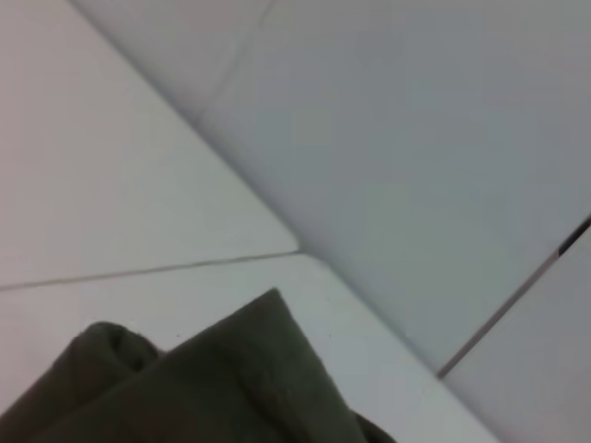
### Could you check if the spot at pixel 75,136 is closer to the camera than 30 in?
Yes.

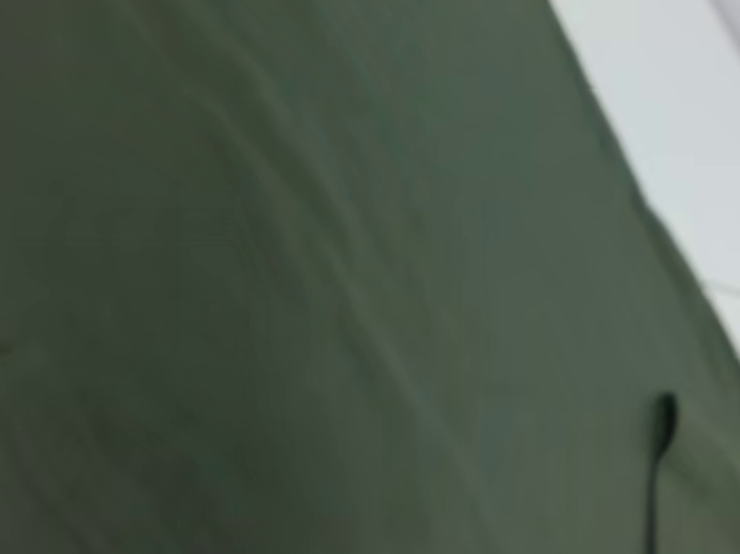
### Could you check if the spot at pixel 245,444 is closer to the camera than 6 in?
No.

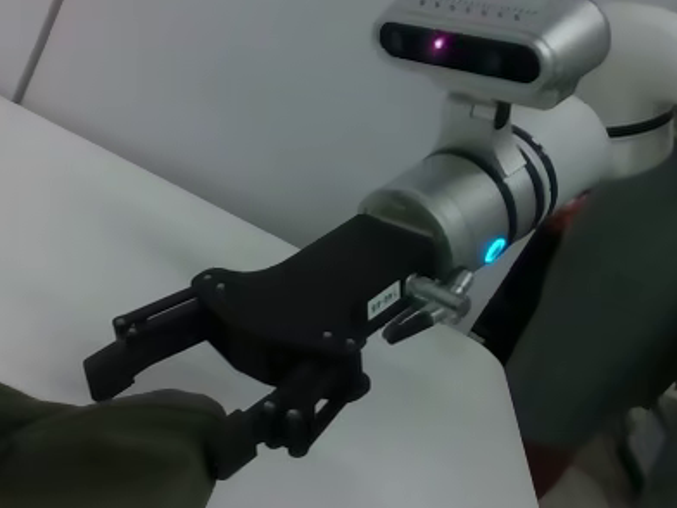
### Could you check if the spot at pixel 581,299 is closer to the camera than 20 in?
No.

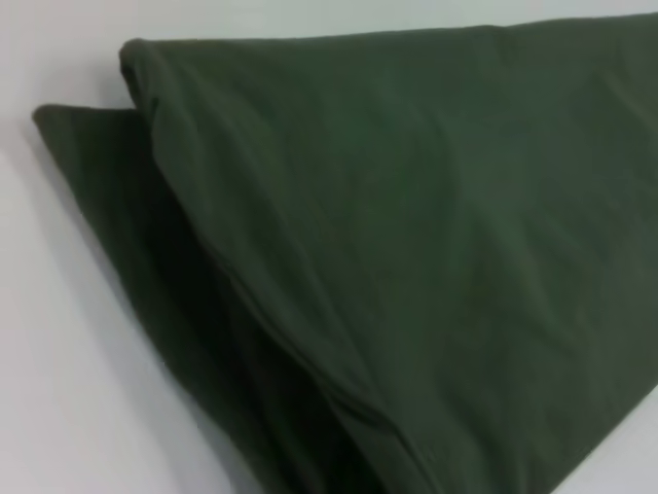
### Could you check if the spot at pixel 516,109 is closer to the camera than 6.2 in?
No.

